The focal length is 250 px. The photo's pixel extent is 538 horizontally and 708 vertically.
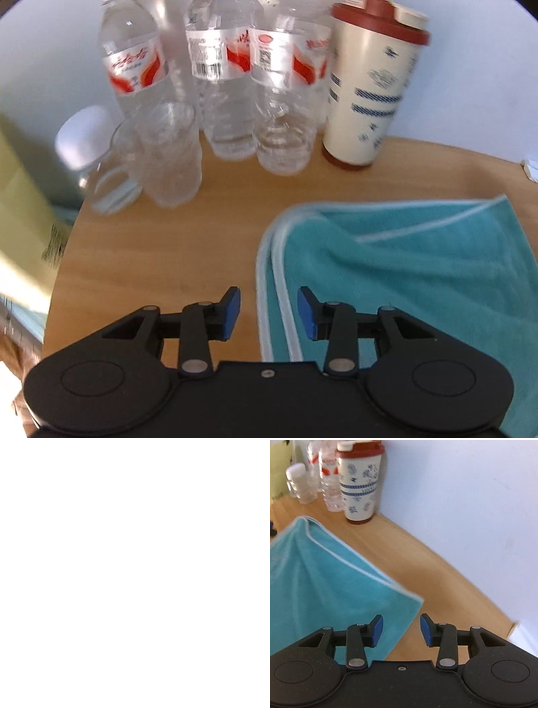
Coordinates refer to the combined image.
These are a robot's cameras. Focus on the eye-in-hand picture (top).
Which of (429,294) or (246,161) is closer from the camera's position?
(429,294)

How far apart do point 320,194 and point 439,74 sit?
229 mm

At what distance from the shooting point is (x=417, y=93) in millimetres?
249

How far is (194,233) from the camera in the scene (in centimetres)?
24.4

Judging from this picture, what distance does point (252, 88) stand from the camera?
0.202 m

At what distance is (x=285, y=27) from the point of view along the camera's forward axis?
144 mm

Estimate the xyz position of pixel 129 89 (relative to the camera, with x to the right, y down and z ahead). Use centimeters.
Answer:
(-13.5, -13.3, 18.7)

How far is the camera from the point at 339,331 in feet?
0.247

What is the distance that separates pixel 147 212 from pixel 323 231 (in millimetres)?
187

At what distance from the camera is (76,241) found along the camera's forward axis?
0.231 m

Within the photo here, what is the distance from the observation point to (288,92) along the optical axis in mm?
188

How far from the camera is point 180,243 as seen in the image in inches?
9.36

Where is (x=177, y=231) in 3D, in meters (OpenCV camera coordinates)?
(-0.094, 0.004, 0.244)

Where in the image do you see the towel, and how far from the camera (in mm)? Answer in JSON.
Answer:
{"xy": [403, 268], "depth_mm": 215}

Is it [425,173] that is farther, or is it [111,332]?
[425,173]

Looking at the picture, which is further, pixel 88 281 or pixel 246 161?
pixel 246 161

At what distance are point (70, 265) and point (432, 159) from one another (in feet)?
1.606

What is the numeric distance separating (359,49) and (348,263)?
0.190m
